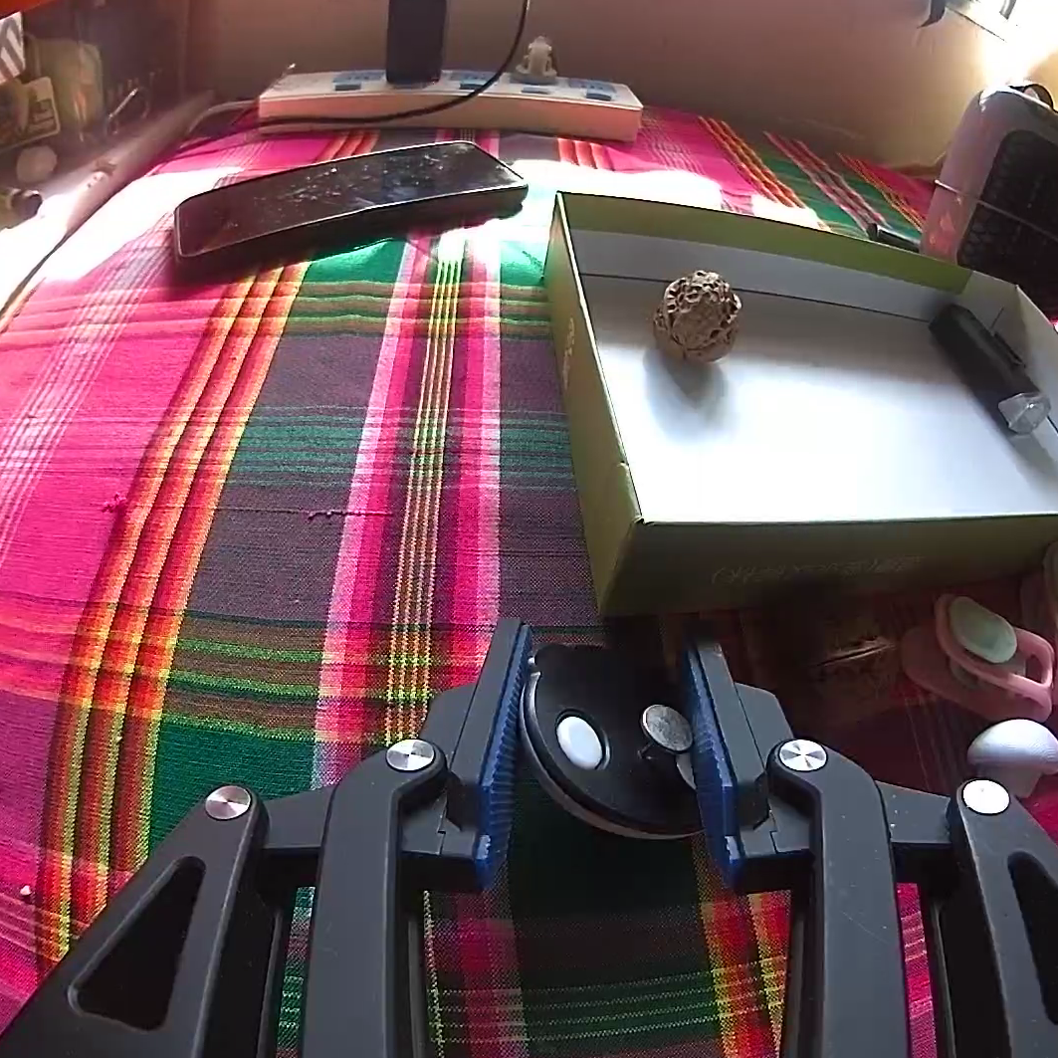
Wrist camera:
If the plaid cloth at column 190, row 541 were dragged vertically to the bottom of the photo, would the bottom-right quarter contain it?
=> no
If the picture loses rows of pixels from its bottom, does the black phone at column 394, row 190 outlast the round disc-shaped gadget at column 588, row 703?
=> yes
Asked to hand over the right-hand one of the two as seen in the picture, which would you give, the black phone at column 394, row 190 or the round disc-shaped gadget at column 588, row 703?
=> the round disc-shaped gadget
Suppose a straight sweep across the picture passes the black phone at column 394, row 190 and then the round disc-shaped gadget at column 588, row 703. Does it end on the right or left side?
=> right
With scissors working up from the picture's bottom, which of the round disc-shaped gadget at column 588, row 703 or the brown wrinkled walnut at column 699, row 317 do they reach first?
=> the round disc-shaped gadget
